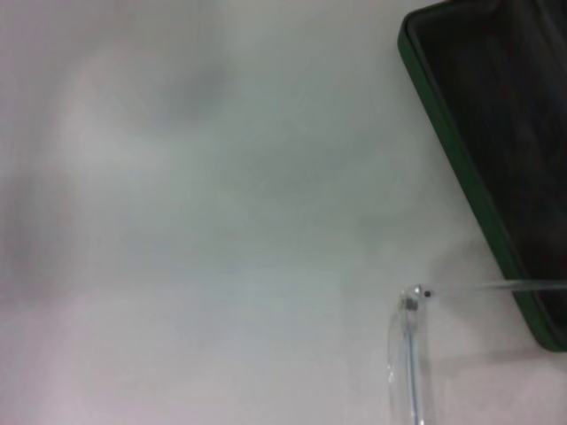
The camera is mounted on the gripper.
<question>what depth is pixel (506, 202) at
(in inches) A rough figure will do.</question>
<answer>About 9 inches from the camera.</answer>
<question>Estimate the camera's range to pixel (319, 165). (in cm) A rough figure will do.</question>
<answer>The camera is 25 centimeters from pixel (319, 165).</answer>
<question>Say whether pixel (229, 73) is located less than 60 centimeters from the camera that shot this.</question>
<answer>Yes</answer>
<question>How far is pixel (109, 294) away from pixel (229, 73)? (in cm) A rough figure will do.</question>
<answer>It comes to 12 centimeters.</answer>
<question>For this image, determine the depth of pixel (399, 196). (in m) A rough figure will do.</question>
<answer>That's 0.25 meters.</answer>
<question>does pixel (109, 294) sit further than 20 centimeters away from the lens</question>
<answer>Yes</answer>
